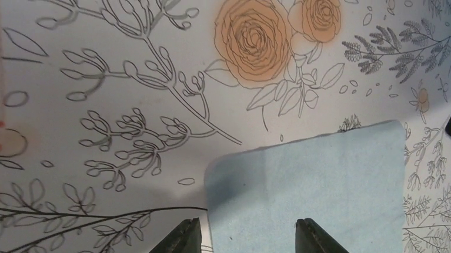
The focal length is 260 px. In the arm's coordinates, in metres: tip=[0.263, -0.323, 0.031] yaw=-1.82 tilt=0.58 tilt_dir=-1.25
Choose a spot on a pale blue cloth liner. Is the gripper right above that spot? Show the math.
Pale blue cloth liner: pixel (326, 178)
Where the gripper would land: (223, 210)
Error right in the image: about 0.061 m
Error up in the image: about 0.006 m
Image right, in the arm's axes = (cos(yaw), sin(yaw)) = (cos(-1.82), sin(-1.82)) = (-0.247, -0.969)
Image up, in the arm's axes = (-sin(yaw), cos(yaw)) = (0.969, -0.247)
Move = error right * image right + error up * image up = 0.061 * (-0.247, -0.969) + 0.006 * (0.969, -0.247) = (-0.009, -0.061) m
New position = tip + move = (0.263, -0.323) + (-0.009, -0.061) = (0.254, -0.384) m
Distance to move = sqrt((-0.009)^2 + (-0.061)^2) = 0.062 m
Lined up (within 0.02 m)? 0.062 >= 0.02, so no
